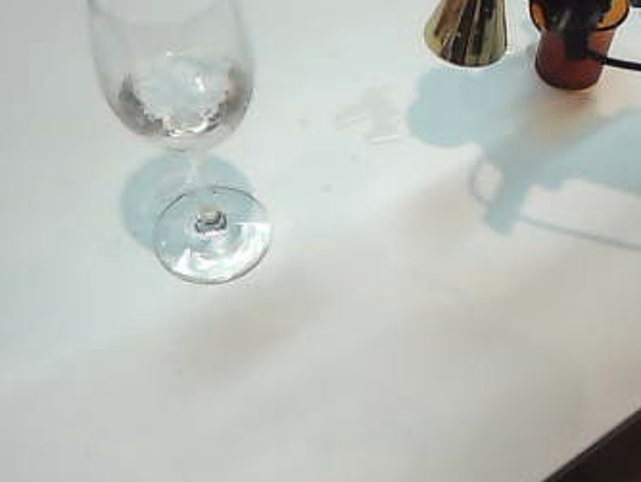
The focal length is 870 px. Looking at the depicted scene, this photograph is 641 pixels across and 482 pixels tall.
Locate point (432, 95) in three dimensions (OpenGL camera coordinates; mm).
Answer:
(82, 107, -634)

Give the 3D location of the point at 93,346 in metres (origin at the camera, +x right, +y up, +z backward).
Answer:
(-0.133, -0.062, -0.524)

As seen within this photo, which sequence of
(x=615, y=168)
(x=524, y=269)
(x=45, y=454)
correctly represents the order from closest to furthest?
1. (x=45, y=454)
2. (x=524, y=269)
3. (x=615, y=168)

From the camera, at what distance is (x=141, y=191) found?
1.931 ft

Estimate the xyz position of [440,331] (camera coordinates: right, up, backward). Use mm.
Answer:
(73, -55, -524)

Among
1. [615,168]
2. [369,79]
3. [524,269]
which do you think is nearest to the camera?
[524,269]

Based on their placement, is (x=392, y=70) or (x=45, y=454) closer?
(x=45, y=454)

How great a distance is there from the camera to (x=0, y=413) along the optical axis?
50.2 cm

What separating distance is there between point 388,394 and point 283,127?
21.6 centimetres

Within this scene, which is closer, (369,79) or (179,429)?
(179,429)

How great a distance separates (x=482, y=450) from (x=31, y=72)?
0.421 m

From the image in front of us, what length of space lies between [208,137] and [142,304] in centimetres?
13.2

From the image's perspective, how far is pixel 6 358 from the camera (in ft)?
1.711

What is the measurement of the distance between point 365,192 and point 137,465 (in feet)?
0.739

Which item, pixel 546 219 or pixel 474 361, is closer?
pixel 474 361

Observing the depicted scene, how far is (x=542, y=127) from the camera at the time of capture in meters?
0.614

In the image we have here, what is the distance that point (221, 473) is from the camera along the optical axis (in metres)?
0.479

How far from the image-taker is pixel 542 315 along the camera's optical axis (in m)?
0.528

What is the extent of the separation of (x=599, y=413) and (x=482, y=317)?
0.289 feet

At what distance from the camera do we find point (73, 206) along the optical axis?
58.3 cm

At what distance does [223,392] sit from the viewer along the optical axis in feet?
1.656

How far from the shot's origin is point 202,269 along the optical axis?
1.801ft

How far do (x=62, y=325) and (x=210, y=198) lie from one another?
11.9 centimetres
